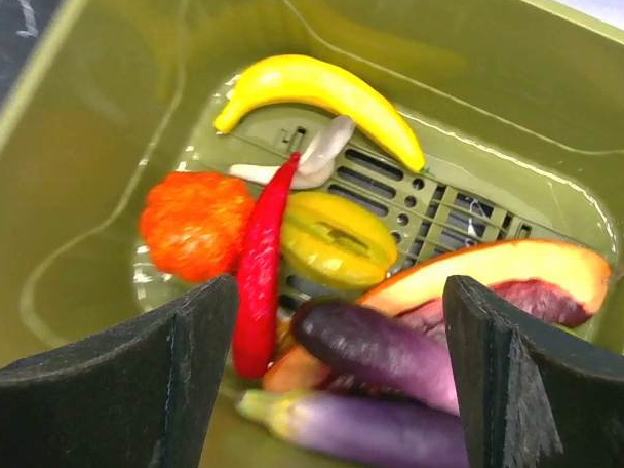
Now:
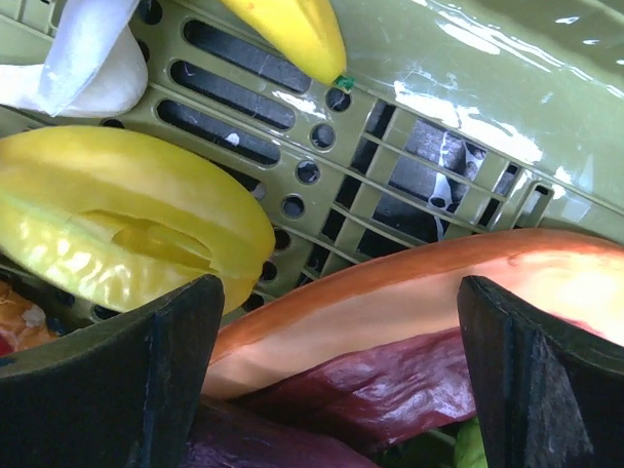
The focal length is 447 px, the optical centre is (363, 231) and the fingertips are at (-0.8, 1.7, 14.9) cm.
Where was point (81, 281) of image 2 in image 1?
[316, 260]
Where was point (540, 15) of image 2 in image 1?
[511, 142]
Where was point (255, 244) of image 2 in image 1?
[387, 249]
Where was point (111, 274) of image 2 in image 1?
[328, 258]
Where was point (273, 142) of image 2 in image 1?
[384, 204]
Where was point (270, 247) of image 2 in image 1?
[393, 251]
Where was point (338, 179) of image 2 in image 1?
[419, 222]
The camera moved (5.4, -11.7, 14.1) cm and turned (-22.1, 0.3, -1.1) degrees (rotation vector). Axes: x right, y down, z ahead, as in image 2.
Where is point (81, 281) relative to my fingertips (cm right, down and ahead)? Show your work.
In image 1: (316, 260)
Lens distortion: small
Corrected for the turn = (316, 260) rotated by (22.1, -0.3, 1.1) degrees = (312, 81)
Shift in x = 312 - 81 = 231 px
Pixels from centre = 312 - 363 = -51 px
Depth = (focal length * move right - pixels from centre * move ahead) / shift = (447 * 5.4 - (-51) * 14.1) / 231 = (2413.8 - (-719.1)) / 231 = 3132.9 / 231 = 13.6 cm
Right of the camera = (x - centre x) * depth / focal length = (81 - 363) * 13.6 / 447 = -8.6 cm
Down from the camera = (y - centre y) * depth / focal length = (281 - 231) * 13.6 / 447 = 1.5 cm
From the fingertips = (right, down, depth) - fingertips = (-8.6, 1.5, 13.6) - (-0.8, 1.7, 14.9) = (-7.8, -0.2, -1.3) cm
Would closing now pinch that exact spot? no
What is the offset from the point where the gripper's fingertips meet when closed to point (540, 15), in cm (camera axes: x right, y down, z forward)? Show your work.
In image 1: (511, 142)
Lens distortion: small
Corrected for the turn = (511, 142) rotated by (22.1, -0.3, 1.1) degrees = (537, -59)
Shift in y = -59 - 15 = -74 px
Pixels from centre = -59 - 231 = -290 px
Depth = (focal length * move down - pixels from centre * move ahead) / shift = (447 * (-11.7) - (-290) * 14.1) / (-74) = (-5229.9 - (-4089)) / (-74) = -1140.9 / (-74) = 15.4 cm
Right of the camera = (x - centre x) * depth / focal length = (540 - 363) * 15.4 / 447 = 6.1 cm
Down from the camera = (y - centre y) * depth / focal length = (15 - 231) * 15.4 / 447 = -7.4 cm
From the fingertips = (right, down, depth) - fingertips = (6.1, -7.4, 15.4) - (-0.8, 1.7, 14.9) = (6.9, -9.1, 0.5) cm
Would closing now pinch that exact spot? no
